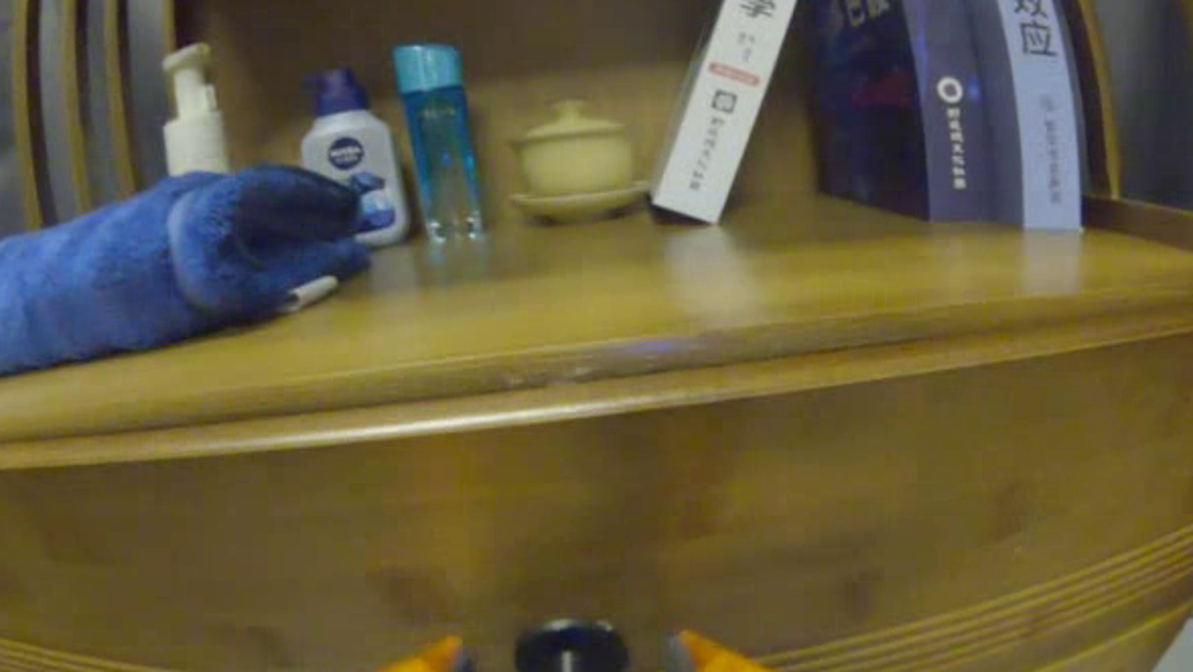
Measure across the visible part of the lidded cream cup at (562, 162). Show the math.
Real span ≈ 6.6 cm
Edge pixels: (518, 162), (634, 162)
Span in the image = 634 − 518 = 116 px
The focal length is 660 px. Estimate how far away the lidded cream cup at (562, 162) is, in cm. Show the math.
Distance from the camera = focal length × real span ÷ span in the image = 660 × 6.6 ÷ 116 = 37.6 cm
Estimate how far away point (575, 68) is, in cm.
42.6
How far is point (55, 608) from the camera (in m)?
0.150
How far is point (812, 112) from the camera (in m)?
0.409
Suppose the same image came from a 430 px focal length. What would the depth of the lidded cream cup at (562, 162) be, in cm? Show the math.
Distance from the camera = focal length × real span ÷ span in the image = 430 × 6.6 ÷ 116 = 24.5 cm
